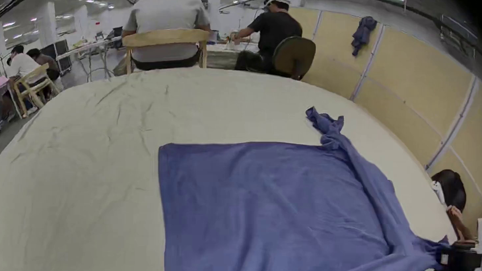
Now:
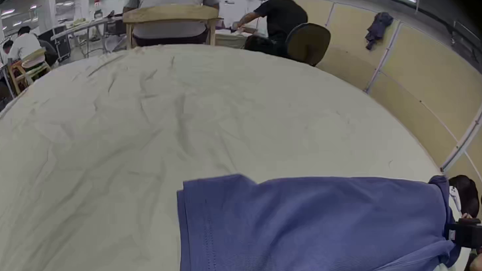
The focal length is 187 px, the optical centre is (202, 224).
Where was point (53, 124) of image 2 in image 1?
[77, 151]
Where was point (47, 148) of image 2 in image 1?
[77, 170]
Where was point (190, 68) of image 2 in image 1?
[180, 100]
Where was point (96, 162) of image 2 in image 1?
[117, 181]
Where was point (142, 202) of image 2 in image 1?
[148, 206]
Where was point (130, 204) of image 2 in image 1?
[141, 207]
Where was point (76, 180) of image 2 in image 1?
[105, 193]
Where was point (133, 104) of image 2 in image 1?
[138, 137]
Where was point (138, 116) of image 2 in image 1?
[142, 148]
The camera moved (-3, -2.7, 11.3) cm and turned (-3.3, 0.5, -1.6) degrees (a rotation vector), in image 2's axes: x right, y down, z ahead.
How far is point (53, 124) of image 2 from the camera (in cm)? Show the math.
In image 1: (77, 151)
Lens distortion: too large to triangulate
Depth by eye ≈ 22.1 cm
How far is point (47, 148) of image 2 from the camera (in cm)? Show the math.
In image 1: (77, 170)
Lens distortion: too large to triangulate
Depth by eye ≈ 19.0 cm
